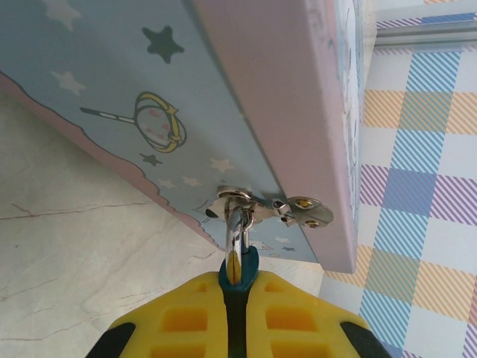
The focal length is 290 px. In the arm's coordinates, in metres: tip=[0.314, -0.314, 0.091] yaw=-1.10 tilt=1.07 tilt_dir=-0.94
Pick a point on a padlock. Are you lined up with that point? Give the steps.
Padlock: pixel (239, 261)
Going straight down, the gripper lands at: (93, 238)
Offset right in the picture ≈ -0.007 m (measured in the arm's xy plane; from this camera angle, the point appears right of the landing spot)
Offset up in the picture ≈ 0.016 m (measured in the arm's xy plane; from this camera angle, the point appears below the landing spot)
Picture right, in the arm's axes = (cos(yaw), sin(yaw)) = (cos(-1.10), sin(-1.10)) = (0.454, -0.891)
Picture up, in the arm's axes = (-sin(yaw), cos(yaw)) = (0.891, 0.454)
Move = offset right × picture right + offset up × picture up = -0.007 × (0.454, -0.891) + 0.016 × (0.891, 0.454) = (0.011, 0.014) m
Target = tip + move = (0.314, -0.314) + (0.011, 0.014) = (0.325, -0.300) m
Length of the move = √(0.011² + 0.014²) = 0.018 m
Lined up (within 0.02 m)? 0.018 < 0.02, so yes
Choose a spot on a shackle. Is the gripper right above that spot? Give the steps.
Shackle: pixel (234, 227)
Going straight down, the gripper lands at: (93, 238)
Offset right in the picture ≈ -0.003 m
Offset up in the picture ≈ 0.024 m
Picture right, in the arm's axes = (cos(yaw), sin(yaw)) = (cos(-1.10), sin(-1.10)) = (0.454, -0.891)
Picture up, in the arm's axes = (-sin(yaw), cos(yaw)) = (0.891, 0.454)
Move = offset right × picture right + offset up × picture up = -0.003 × (0.454, -0.891) + 0.024 × (0.891, 0.454) = (0.020, 0.014) m
Target = tip + move = (0.314, -0.314) + (0.020, 0.014) = (0.334, -0.300) m
Length of the move = √(0.020² + 0.014²) = 0.024 m
Lined up (within 0.02 m)? 0.024 ≥ 0.02, so no
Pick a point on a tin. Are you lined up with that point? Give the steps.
Tin: pixel (134, 82)
Going straight down, the gripper lands at: (93, 238)
Offset right in the picture ≈ -0.025 m (measured in the arm's xy plane; from this camera angle, the point appears right of the landing spot)
Offset up in the picture ≈ 0.062 m
Picture right, in the arm's axes = (cos(yaw), sin(yaw)) = (cos(-1.10), sin(-1.10)) = (0.454, -0.891)
Picture up, in the arm's axes = (-sin(yaw), cos(yaw)) = (0.891, 0.454)
Move = offset right × picture right + offset up × picture up = -0.025 × (0.454, -0.891) + 0.062 × (0.891, 0.454) = (0.044, 0.050) m
Target = tip + move = (0.314, -0.314) + (0.044, 0.050) = (0.358, -0.264) m
Length of the move = √(0.044² + 0.050²) = 0.067 m
Lined up (within 0.02 m)? 0.067 ≥ 0.02, so no
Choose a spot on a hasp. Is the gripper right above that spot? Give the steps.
Hasp: pixel (288, 209)
Going straight down, the gripper lands at: (93, 238)
Offset right in the picture ≈ 0.010 m
Offset up in the picture ≈ 0.026 m
Picture right, in the arm's axes = (cos(yaw), sin(yaw)) = (cos(-1.10), sin(-1.10)) = (0.454, -0.891)
Picture up, in the arm's axes = (-sin(yaw), cos(yaw)) = (0.891, 0.454)
Move = offset right × picture right + offset up × picture up = 0.010 × (0.454, -0.891) + 0.026 × (0.891, 0.454) = (0.028, 0.003) m
Target = tip + move = (0.314, -0.314) + (0.028, 0.003) = (0.342, -0.311) m
Length of the move = √(0.028² + 0.003²) = 0.028 m
Lined up (within 0.02 m)? 0.028 ≥ 0.02, so no
